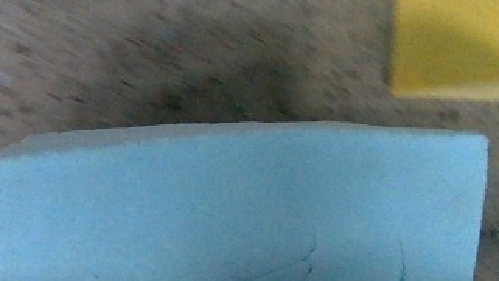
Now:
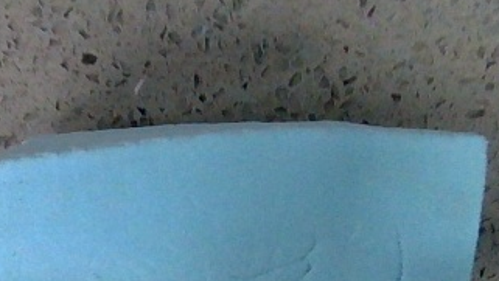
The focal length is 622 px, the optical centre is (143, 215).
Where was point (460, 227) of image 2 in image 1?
moved
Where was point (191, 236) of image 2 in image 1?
moved
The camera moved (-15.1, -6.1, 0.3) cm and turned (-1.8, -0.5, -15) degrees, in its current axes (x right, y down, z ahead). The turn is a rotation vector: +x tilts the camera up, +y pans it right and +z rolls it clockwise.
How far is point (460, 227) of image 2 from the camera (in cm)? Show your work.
Same point in image 1: it moved, so can't triangulate
Estimated depth ≈ 7.1 cm
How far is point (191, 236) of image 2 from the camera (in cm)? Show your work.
Same point in image 1: it moved, so can't triangulate
Estimated depth ≈ 7.0 cm
